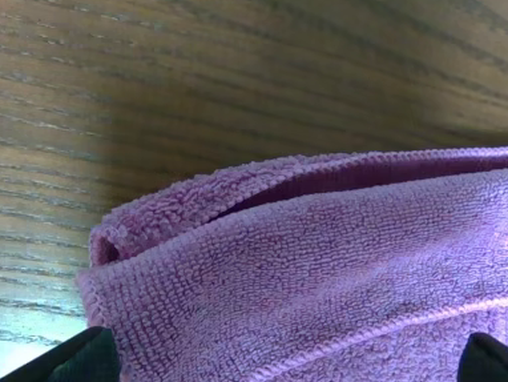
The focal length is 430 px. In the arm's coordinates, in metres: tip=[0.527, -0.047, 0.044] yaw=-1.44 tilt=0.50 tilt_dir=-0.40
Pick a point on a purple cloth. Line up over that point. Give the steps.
Purple cloth: pixel (295, 282)
Going straight down, the gripper lands at: (256, 317)
Gap right in the image ≈ 0.011 m
Gap up in the image ≈ 0.009 m
Image right, in the arm's axes = (cos(yaw), sin(yaw)) = (cos(-1.44), sin(-1.44)) = (0.130, -0.991)
Image up, in the arm's axes = (-sin(yaw), cos(yaw)) = (0.991, 0.130)
Move = gap right * image right + gap up * image up = 0.011 * (0.130, -0.991) + 0.009 * (0.991, 0.130) = (0.010, -0.010) m
Target = tip + move = (0.527, -0.047) + (0.010, -0.010) = (0.537, -0.057) m
Length of the move = sqrt(0.010^2 + (-0.010)^2) = 0.014 m
Already lined up (within 0.02 m)? 0.014 < 0.02, so yes
